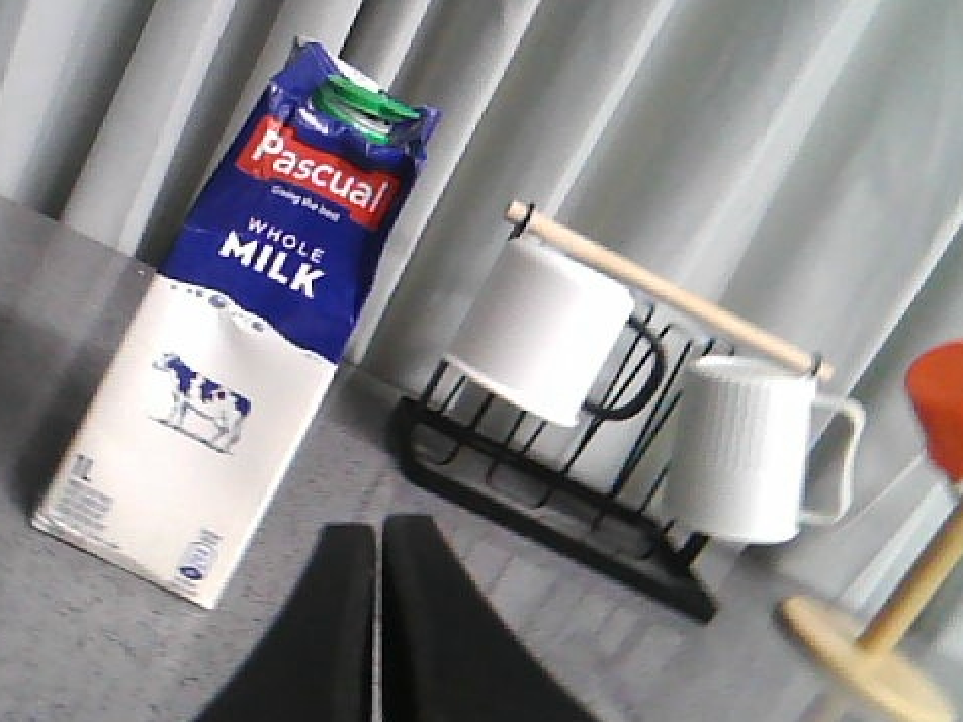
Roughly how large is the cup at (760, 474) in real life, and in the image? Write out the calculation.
True size: about 10.8 cm
Edge pixels: (748, 543), (779, 368)
Apparent size = sqrt((779 - 748)^2 + (543 - 368)^2) = 178 px
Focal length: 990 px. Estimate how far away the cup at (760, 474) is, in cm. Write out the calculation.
Distance from the camera = focal length * true size / apparent size = 990 * 10.8 / 178 = 60.1 cm
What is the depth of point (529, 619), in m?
0.52
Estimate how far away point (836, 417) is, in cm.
61.0
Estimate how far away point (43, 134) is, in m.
0.75
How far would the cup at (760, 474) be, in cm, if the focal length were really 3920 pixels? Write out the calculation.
Distance from the camera = focal length * true size / apparent size = 3920 * 10.8 / 178 = 237.8 cm
